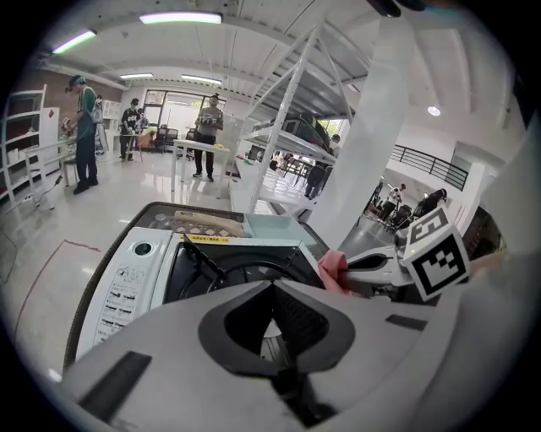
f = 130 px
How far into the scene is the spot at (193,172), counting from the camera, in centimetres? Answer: ~275.2 centimetres.
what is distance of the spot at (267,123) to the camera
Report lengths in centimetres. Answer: ~120.7 centimetres.
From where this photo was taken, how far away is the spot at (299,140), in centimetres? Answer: ~68.6 centimetres.
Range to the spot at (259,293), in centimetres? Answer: ~8.4 centimetres.
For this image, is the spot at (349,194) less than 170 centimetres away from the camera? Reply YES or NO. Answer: YES.
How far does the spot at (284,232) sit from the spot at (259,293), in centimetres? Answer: ~37.5 centimetres.
